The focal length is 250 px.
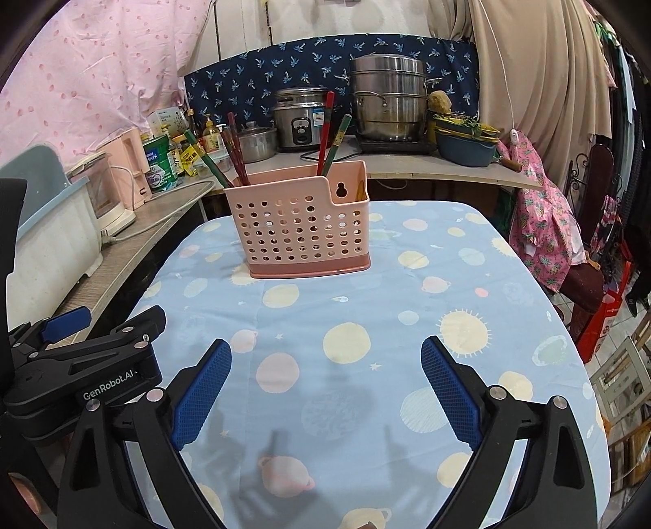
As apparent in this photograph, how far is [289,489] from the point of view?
0.15 m

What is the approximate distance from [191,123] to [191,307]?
101.4 cm

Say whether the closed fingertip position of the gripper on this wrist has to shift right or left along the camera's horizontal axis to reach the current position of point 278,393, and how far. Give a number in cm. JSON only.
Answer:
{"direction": "left", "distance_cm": 5.1}

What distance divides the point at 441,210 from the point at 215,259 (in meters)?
0.47

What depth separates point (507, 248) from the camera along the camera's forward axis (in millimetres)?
372

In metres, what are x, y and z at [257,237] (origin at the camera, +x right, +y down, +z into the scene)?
(-0.097, -0.049, 0.338)

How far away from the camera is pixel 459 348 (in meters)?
0.24

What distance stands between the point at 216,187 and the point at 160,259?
0.886ft

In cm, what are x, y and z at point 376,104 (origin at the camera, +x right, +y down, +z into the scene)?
(16.1, -55.4, 68.6)

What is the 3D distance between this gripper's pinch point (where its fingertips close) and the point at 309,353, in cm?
14.8

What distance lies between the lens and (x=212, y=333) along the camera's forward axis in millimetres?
299

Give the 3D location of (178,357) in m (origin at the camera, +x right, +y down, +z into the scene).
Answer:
(-0.190, 0.108, 0.270)

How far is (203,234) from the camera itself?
52.1 centimetres

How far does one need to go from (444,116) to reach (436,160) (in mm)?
237

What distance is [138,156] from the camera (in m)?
0.52

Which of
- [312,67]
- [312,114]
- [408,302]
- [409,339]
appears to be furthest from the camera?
[312,67]

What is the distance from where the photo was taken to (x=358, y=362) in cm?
25.2

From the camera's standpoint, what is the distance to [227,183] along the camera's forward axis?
29.4 centimetres

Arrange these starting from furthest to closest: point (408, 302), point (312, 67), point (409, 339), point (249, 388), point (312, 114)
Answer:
point (312, 67) → point (312, 114) → point (408, 302) → point (409, 339) → point (249, 388)

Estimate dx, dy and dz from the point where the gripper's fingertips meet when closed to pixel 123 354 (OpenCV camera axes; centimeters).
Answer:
(-10.1, 0.3, -4.1)

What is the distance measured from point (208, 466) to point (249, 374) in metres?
0.12

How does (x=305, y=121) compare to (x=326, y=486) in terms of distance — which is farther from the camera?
(x=305, y=121)

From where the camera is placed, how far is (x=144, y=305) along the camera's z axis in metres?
0.35

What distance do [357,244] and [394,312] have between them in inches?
4.22

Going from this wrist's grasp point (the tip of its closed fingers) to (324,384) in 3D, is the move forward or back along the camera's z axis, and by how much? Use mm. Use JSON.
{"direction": "forward", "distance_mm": 107}

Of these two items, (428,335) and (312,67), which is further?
(312,67)
